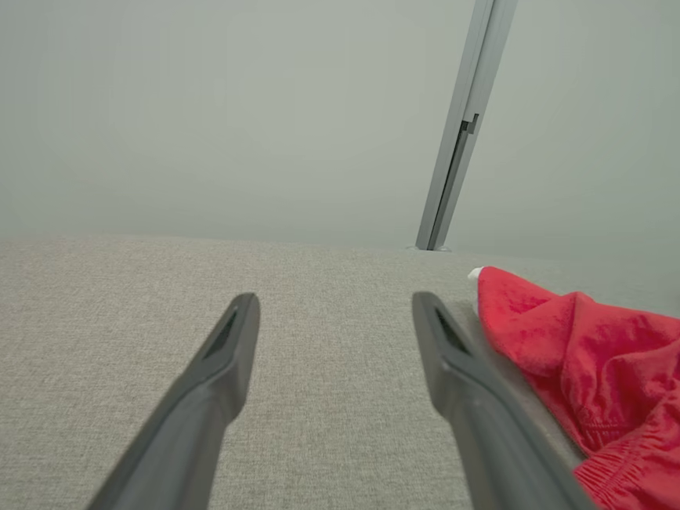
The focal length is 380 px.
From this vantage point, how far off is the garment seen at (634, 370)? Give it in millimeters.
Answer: 202
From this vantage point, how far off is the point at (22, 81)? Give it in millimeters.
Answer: 566
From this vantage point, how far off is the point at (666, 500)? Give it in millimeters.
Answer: 150
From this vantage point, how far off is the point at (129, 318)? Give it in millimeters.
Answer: 282
